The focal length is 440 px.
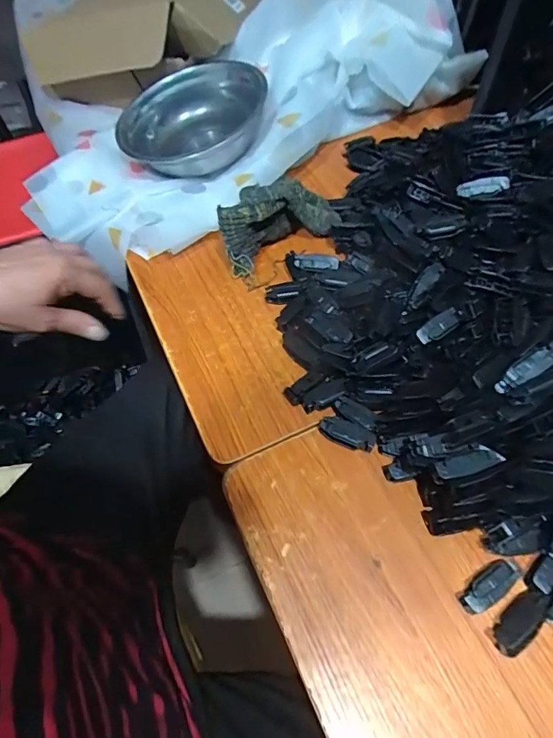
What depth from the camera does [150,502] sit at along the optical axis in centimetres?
57.5

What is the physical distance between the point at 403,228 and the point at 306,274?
115mm

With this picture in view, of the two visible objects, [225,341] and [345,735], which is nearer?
[345,735]

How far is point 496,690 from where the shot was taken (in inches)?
11.59

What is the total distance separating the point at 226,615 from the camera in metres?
0.832

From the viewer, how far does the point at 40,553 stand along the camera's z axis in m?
0.388

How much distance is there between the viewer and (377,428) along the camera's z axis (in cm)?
38.0

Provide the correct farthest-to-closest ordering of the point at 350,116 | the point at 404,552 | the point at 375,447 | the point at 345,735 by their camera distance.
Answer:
the point at 350,116
the point at 375,447
the point at 404,552
the point at 345,735

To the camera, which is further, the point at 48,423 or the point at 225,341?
the point at 48,423

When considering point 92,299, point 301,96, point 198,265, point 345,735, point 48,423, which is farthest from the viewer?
point 48,423

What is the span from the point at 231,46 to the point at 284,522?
617 millimetres

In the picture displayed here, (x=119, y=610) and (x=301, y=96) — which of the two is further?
(x=301, y=96)

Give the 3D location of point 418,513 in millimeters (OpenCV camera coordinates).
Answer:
(117, 119, 360)

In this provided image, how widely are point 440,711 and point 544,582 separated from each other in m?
0.115

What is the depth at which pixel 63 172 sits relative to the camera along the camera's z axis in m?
0.593

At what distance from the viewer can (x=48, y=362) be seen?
3.105 ft

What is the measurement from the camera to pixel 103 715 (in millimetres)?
274

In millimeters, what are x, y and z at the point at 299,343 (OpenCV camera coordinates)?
(22, -25, 433)

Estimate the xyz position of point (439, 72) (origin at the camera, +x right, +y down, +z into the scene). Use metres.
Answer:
(0.227, -0.411, 0.607)

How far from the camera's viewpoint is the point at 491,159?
489 millimetres

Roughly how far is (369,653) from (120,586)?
237 mm

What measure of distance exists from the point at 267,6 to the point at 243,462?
0.580 metres

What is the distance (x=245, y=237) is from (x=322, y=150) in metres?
0.226
